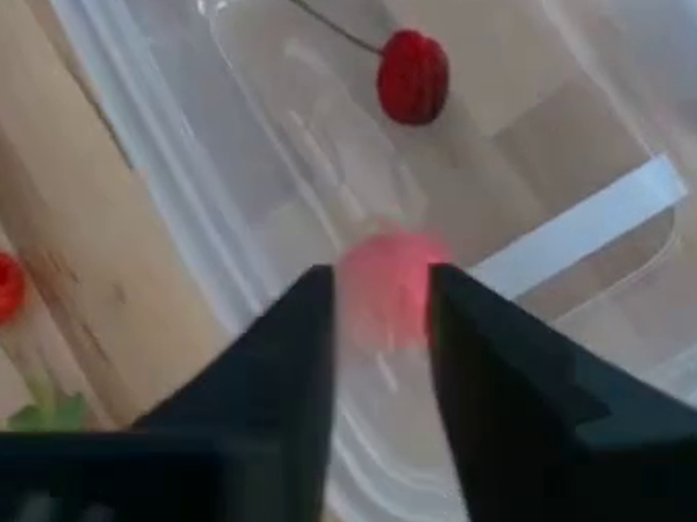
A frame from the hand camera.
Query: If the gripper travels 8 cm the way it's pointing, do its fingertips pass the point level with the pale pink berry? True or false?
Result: True.
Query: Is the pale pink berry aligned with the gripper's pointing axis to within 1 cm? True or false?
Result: False.
